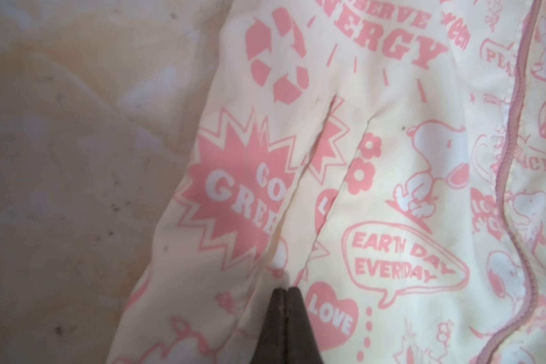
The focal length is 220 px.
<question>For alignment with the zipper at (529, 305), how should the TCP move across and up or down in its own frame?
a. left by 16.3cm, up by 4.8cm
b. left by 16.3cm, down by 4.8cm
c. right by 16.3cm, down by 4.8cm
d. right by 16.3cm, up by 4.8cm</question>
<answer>c</answer>
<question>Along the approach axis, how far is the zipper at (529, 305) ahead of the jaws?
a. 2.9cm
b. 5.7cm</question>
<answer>a</answer>
